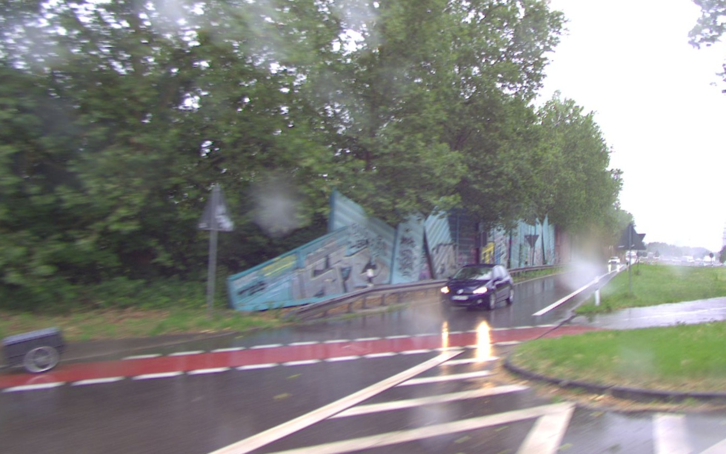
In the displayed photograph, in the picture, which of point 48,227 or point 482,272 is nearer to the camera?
point 48,227

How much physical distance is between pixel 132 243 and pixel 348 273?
22.5 ft

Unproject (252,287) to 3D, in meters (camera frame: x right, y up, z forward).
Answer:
(-2.87, -1.53, 14.64)

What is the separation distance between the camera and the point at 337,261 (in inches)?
719

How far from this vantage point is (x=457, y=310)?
56.0ft

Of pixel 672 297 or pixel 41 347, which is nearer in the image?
pixel 41 347

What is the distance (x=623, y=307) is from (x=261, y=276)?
11756 mm

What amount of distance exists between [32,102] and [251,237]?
6.76 m

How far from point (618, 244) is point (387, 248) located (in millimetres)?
9078

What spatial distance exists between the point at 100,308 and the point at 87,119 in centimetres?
511

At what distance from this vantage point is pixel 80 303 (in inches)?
563

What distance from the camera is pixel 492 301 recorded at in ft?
56.5

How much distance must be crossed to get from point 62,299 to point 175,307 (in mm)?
2517

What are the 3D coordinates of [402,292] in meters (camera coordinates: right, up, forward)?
(1.68, -2.60, 22.32)

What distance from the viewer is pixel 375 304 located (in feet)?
61.9

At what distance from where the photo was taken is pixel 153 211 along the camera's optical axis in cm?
1533

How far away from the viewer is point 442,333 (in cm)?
1149

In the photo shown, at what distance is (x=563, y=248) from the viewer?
60543 millimetres

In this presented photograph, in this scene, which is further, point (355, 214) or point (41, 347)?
point (355, 214)

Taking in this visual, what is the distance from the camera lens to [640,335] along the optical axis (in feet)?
30.8

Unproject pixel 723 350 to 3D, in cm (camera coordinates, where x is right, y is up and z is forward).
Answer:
(516, -169, 725)

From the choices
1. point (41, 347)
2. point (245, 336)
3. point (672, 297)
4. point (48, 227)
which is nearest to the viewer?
point (41, 347)

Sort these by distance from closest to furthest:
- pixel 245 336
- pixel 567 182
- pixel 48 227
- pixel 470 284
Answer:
pixel 245 336
pixel 48 227
pixel 470 284
pixel 567 182
